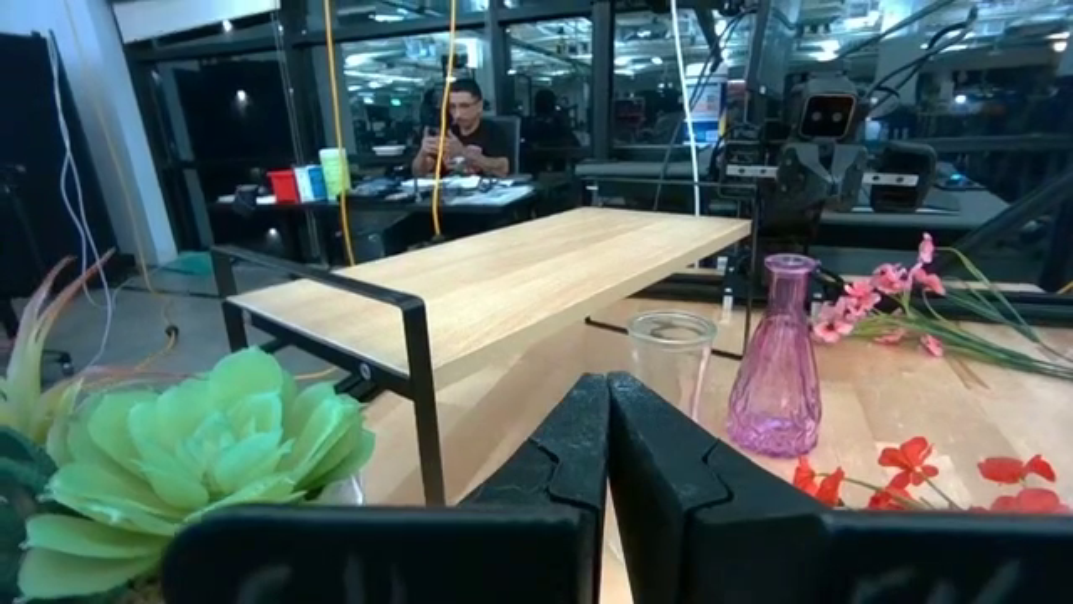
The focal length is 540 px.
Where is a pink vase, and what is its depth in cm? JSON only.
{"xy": [773, 420], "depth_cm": 40.6}
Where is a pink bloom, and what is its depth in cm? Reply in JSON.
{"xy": [929, 341], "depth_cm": 56.7}
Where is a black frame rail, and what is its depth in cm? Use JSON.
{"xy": [414, 386], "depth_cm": 22.8}
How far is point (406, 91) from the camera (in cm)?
352.2
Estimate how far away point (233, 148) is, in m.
3.775
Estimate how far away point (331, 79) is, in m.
3.494
